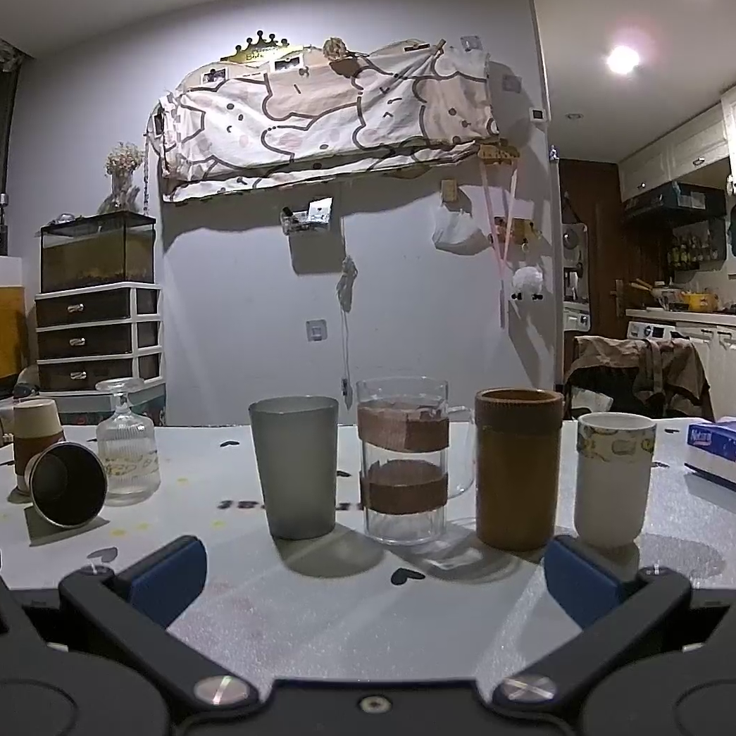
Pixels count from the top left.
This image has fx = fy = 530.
- Suppose the picture is spun 180°: on which side of the grey tumbler does the cup land, right or left?
- Left.
- If a robot misplaced the brown mug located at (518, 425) onto the grey tumbler's location, which direction in the image fixes it, right or left?
- Right.
